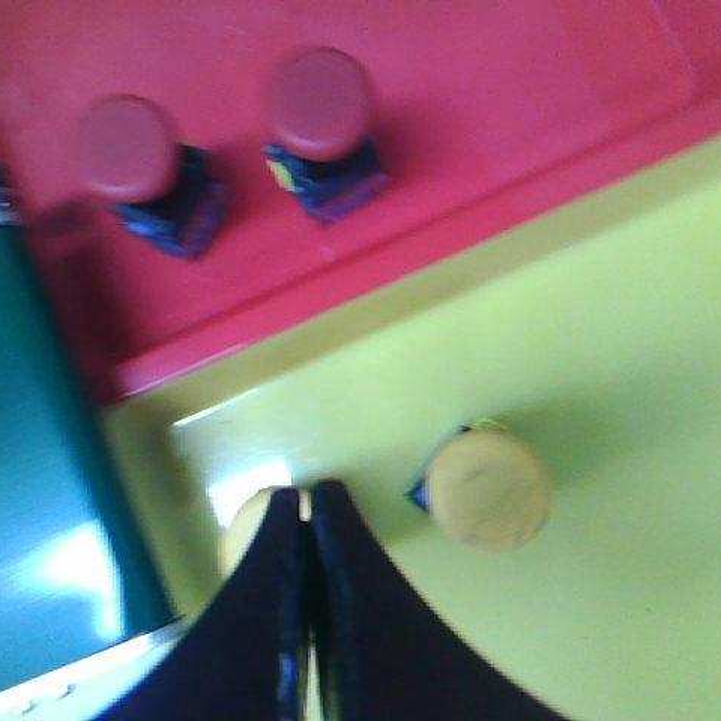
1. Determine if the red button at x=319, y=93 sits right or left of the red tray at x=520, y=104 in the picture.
Left.
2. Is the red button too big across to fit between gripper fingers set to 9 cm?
No.
